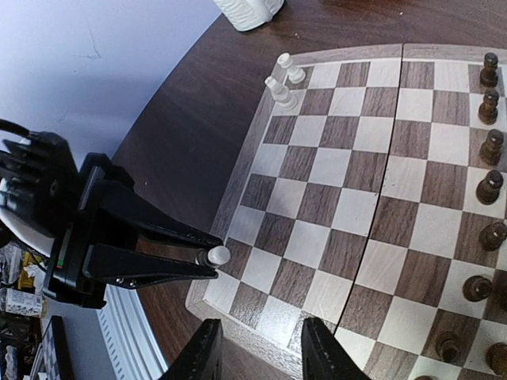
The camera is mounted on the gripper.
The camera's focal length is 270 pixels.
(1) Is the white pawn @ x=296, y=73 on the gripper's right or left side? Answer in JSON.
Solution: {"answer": "right"}
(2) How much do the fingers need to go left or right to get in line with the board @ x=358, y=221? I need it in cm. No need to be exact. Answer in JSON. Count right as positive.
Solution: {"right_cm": 7}
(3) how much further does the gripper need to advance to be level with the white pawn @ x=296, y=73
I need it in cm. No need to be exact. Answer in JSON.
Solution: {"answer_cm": 21}
